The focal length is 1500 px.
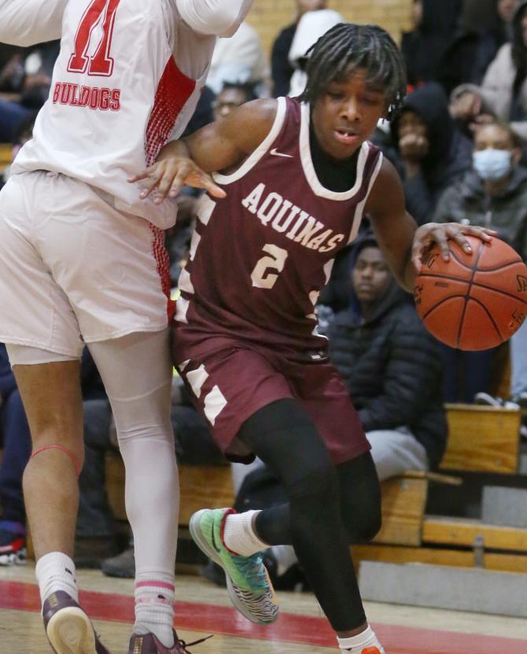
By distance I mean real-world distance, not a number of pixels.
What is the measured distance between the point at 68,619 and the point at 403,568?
3.46 meters

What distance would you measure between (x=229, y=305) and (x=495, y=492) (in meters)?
3.59

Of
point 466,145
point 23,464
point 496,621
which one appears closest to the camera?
point 496,621

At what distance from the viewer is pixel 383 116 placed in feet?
12.1

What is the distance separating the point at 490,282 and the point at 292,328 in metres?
0.51

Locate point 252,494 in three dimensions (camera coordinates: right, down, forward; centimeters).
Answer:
(-5, 73, 656)

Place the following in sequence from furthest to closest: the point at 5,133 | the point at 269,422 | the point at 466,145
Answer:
the point at 5,133 → the point at 466,145 → the point at 269,422

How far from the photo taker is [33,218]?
3.47 metres

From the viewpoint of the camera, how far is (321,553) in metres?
3.38

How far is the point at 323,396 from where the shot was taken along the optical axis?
12.2ft

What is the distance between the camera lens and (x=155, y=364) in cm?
361

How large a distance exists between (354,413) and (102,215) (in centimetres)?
84

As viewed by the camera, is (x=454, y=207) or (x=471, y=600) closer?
(x=471, y=600)

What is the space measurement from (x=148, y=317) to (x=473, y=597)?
10.5 ft

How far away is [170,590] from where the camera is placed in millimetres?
3535

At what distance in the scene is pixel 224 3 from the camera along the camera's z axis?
3313 millimetres

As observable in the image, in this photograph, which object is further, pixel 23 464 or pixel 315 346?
pixel 23 464

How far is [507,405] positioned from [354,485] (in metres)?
3.66

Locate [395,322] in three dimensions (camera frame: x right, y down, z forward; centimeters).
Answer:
(61, -2, 696)

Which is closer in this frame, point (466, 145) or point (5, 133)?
point (466, 145)

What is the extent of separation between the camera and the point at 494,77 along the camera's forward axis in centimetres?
968

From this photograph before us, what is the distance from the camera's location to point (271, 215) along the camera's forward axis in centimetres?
362

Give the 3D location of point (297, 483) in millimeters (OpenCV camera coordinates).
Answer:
(77, 351, 3363)
